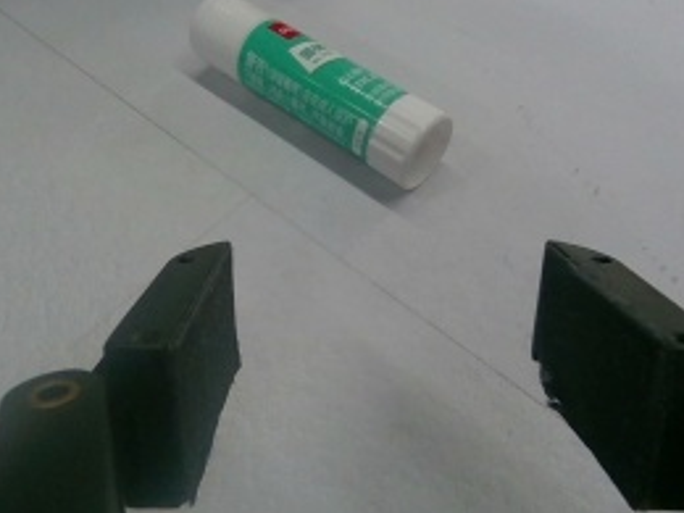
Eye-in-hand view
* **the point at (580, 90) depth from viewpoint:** 8 inches.
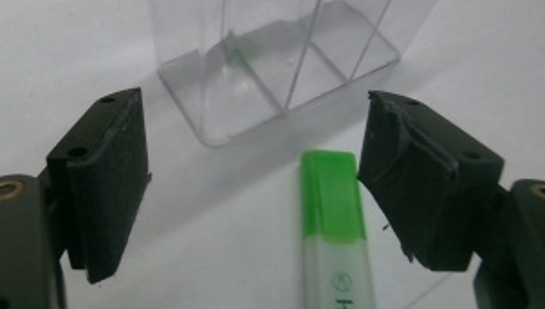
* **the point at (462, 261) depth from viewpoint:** 4 inches.
